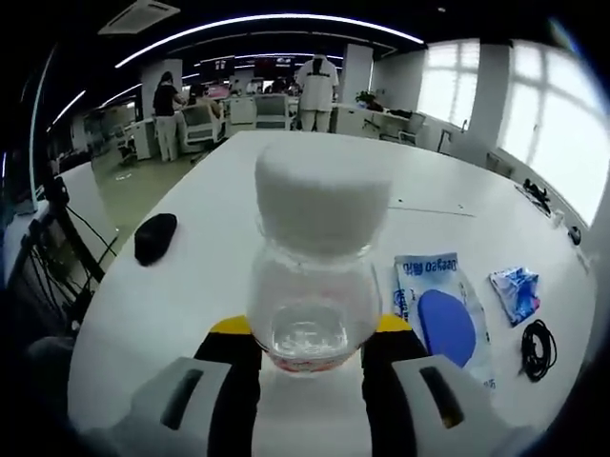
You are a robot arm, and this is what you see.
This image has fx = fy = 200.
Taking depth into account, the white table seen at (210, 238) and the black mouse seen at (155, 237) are 8.7 centimeters apart.
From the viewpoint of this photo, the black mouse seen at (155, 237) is 22.5 centimeters away.
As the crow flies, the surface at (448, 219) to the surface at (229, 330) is 44.1 centimeters.
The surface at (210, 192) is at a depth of 37.1 centimeters.
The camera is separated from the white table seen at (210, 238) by 26.9 centimeters.
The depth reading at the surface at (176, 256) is 23.4 centimeters.
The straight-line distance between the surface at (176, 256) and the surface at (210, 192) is 17.7 centimeters.
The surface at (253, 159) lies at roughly 52.7 centimeters from the camera.
